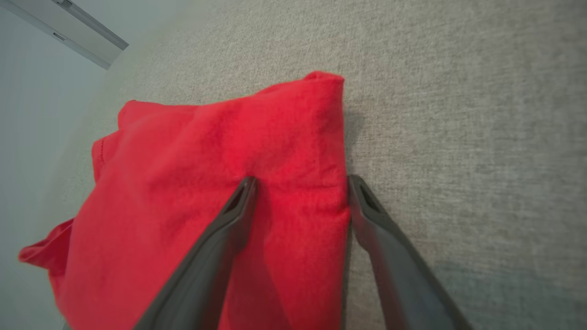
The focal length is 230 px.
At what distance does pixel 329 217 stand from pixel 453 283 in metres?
0.047

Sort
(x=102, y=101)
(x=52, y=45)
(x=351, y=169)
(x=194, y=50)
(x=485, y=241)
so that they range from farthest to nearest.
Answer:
(x=52, y=45) > (x=102, y=101) > (x=194, y=50) > (x=351, y=169) > (x=485, y=241)

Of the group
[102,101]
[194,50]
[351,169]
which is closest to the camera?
[351,169]

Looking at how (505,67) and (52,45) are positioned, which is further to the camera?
(52,45)

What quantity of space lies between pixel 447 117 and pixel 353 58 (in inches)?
2.24

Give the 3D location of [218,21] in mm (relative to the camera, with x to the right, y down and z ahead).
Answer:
(-74, -141, 224)

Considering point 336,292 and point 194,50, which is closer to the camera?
point 336,292

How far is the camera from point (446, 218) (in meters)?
0.080

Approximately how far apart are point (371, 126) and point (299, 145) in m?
0.034

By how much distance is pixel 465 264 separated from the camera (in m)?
0.073

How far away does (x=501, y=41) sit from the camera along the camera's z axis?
87mm

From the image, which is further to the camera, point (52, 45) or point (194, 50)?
point (52, 45)

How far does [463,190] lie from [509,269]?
1.09 inches

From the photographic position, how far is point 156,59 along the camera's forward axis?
0.283 meters

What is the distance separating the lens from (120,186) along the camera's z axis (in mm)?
143

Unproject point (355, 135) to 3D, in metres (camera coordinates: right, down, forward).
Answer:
(0.030, -0.012, 0.107)

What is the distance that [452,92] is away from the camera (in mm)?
91

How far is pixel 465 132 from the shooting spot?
0.084 metres

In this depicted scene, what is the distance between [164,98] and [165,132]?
4.06 inches

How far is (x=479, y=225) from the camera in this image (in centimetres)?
7.5

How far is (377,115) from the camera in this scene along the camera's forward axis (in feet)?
0.341

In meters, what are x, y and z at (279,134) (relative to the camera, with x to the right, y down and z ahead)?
(-0.006, -0.013, 0.105)

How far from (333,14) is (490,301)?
158mm
